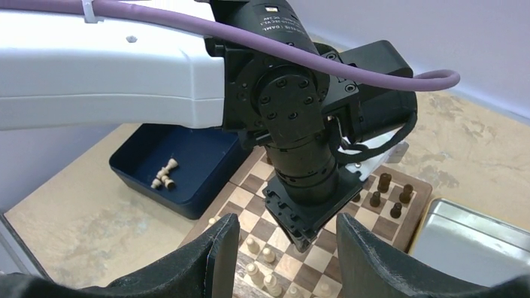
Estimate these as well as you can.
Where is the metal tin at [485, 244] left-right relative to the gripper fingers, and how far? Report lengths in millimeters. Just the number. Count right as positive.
+281
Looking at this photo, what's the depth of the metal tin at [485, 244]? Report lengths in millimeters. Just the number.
465
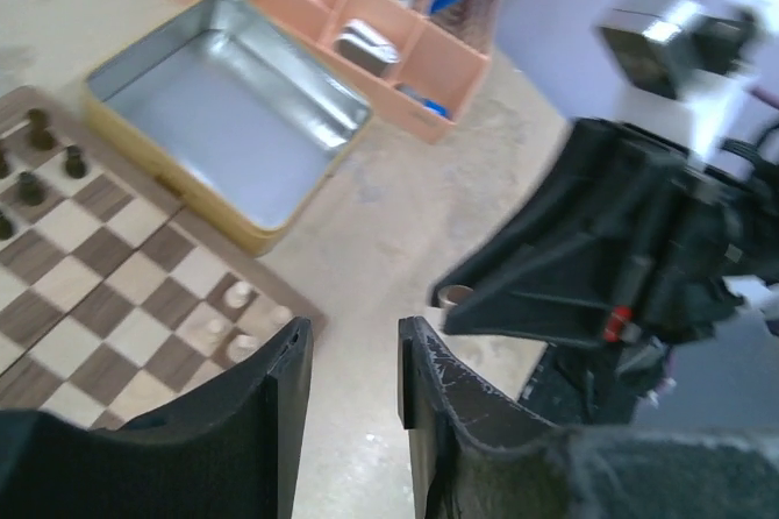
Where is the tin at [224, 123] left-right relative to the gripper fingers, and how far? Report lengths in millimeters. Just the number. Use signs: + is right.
-141
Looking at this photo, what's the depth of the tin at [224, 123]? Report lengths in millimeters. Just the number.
457
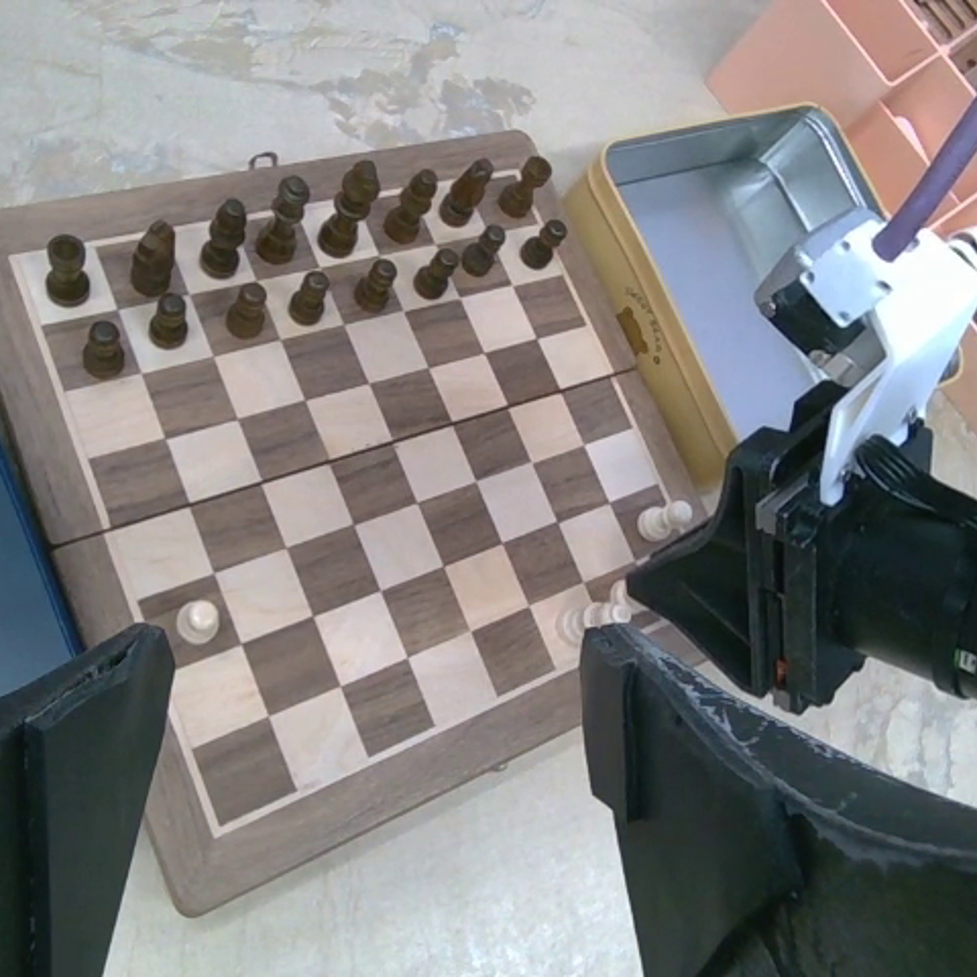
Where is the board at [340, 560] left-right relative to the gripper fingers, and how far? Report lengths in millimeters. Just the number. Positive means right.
-30
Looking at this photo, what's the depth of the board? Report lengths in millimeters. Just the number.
362
